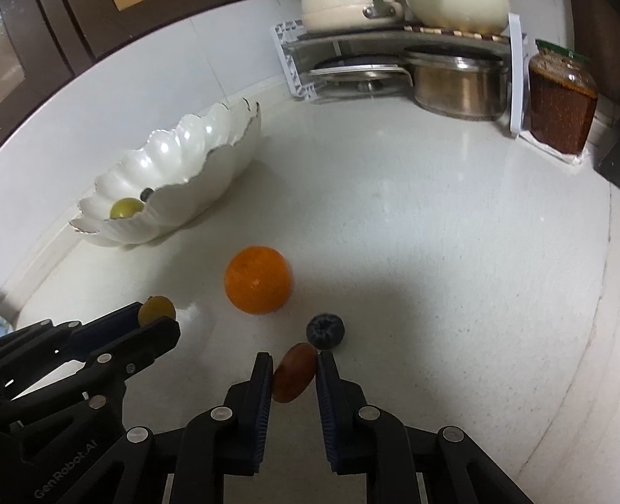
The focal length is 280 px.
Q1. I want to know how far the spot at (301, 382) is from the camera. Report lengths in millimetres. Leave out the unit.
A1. 111

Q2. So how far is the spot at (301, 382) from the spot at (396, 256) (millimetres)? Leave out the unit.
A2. 118

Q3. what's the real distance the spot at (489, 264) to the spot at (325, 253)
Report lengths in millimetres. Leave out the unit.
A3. 122

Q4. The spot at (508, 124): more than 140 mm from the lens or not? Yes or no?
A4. Yes.

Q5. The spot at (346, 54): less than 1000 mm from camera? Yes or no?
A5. Yes.

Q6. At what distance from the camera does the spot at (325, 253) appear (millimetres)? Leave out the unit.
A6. 211

